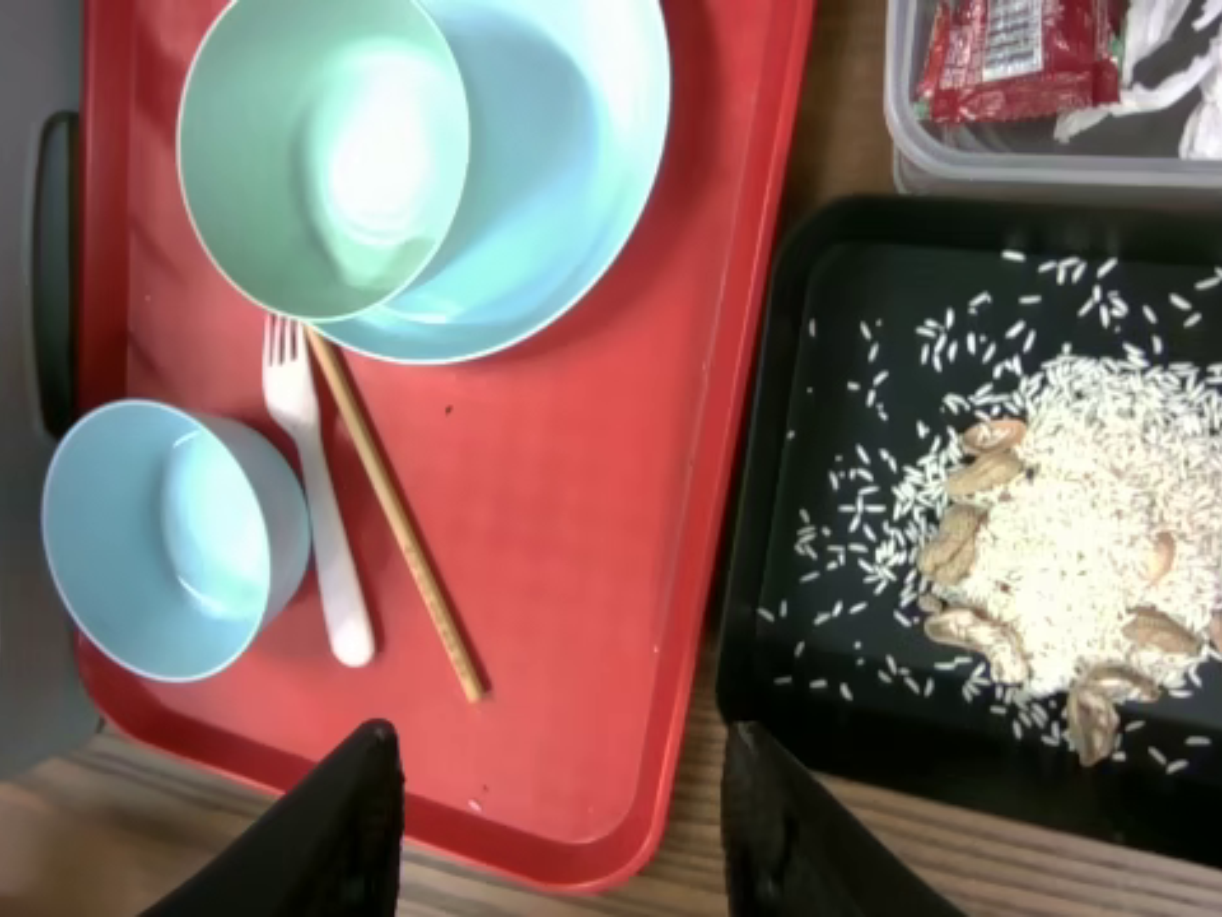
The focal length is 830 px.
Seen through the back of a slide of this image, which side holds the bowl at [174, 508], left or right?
Right.
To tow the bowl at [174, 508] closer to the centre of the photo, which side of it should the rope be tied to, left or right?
Right.
